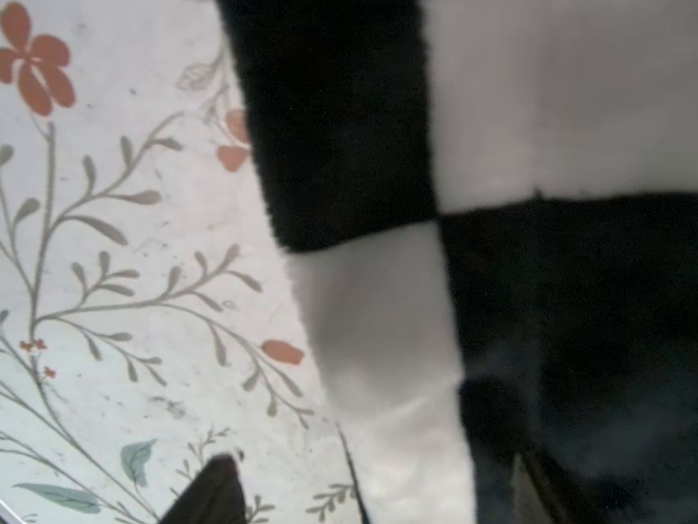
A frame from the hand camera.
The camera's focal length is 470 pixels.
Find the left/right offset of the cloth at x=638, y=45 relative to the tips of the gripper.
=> 4.2 centimeters right, more or less.
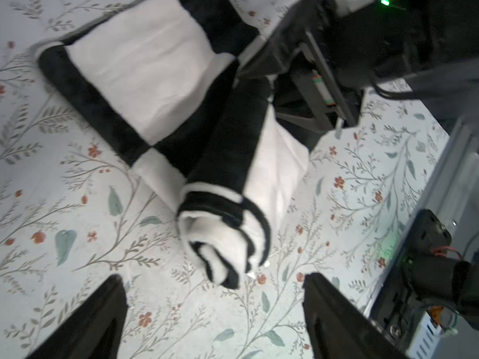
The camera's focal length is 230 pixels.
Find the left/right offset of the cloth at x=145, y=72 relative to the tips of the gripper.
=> 8.0 centimeters left, more or less.
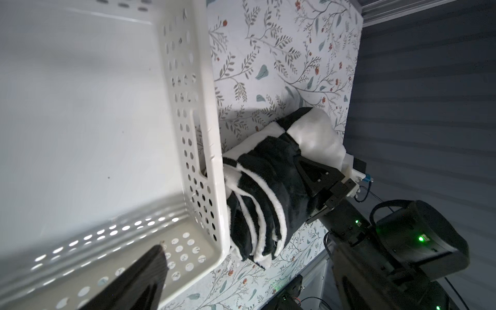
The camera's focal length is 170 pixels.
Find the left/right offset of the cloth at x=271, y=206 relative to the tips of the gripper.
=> 3.3 centimeters right, more or less.
